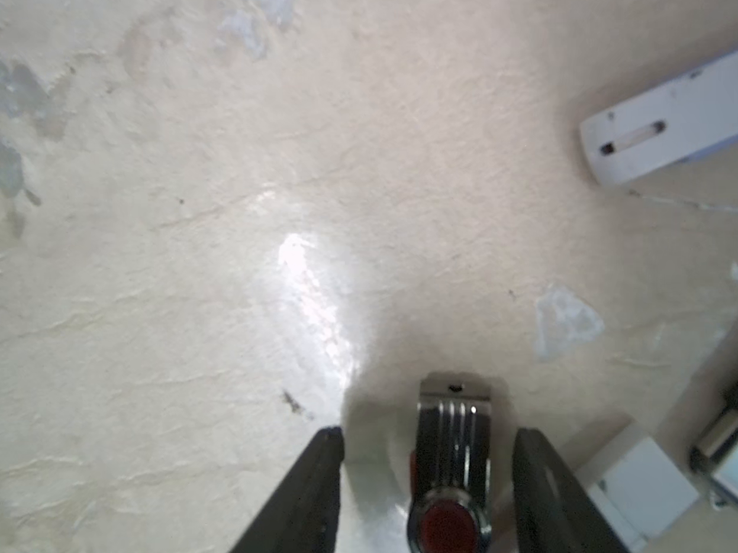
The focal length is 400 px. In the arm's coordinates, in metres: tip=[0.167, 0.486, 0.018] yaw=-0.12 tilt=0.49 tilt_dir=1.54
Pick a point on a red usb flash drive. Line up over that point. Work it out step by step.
Red usb flash drive: at (454, 484)
Going straight down, the gripper lands at: (430, 456)
Offset right in the image ≈ 0.005 m
Offset up in the image ≈ -0.003 m
Image right, in the arm's axes = (cos(yaw), sin(yaw)) = (cos(-0.12), sin(-0.12)) = (0.993, -0.120)
Image up, in the arm's axes = (-sin(yaw), cos(yaw)) = (0.120, 0.993)
Move = offset right · image right + offset up · image up = 0.005 · (0.993, -0.120) + (-0.003) · (0.120, 0.993) = (0.005, -0.004) m
Target = tip + move = (0.167, 0.486) + (0.005, -0.004) = (0.172, 0.482) m
Length of the move = √(0.005² + (-0.004)²) = 0.006 m
Lined up already (within 0.02 m)? 0.006 < 0.02, so yes
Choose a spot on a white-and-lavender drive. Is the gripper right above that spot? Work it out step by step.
White-and-lavender drive: at (728, 97)
Going straight down, the gripper lands at: (430, 456)
Offset right in the image ≈ 0.064 m
Offset up in the image ≈ 0.077 m
Image right, in the arm's axes = (cos(yaw), sin(yaw)) = (cos(-0.12), sin(-0.12)) = (0.993, -0.120)
Image up, in the arm's axes = (-sin(yaw), cos(yaw)) = (0.120, 0.993)
Move = offset right · image right + offset up · image up = 0.064 · (0.993, -0.120) + 0.077 · (0.120, 0.993) = (0.073, 0.069) m
Target = tip + move = (0.167, 0.486) + (0.073, 0.069) = (0.240, 0.555) m
Length of the move = √(0.073² + 0.069²) = 0.100 m
Lined up (within 0.02 m)? 0.100 ≥ 0.02, so no
